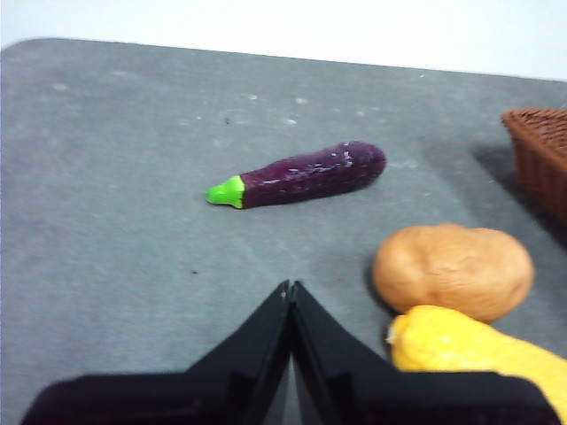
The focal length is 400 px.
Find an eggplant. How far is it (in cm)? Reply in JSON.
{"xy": [343, 167], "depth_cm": 35.2}
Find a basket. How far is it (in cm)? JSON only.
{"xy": [547, 148], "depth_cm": 35.0}
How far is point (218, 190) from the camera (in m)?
0.328
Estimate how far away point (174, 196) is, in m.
0.343
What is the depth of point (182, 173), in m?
0.372
